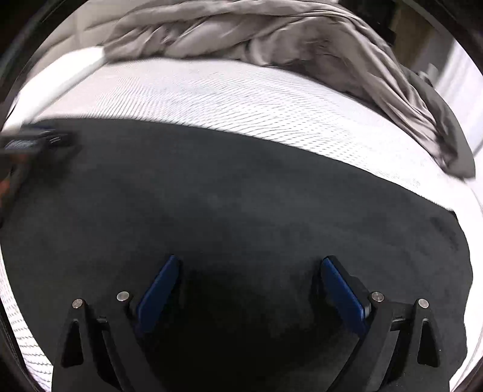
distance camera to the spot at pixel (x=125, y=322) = 5 cm.
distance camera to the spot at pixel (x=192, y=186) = 14 cm.
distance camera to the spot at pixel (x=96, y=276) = 9 cm.
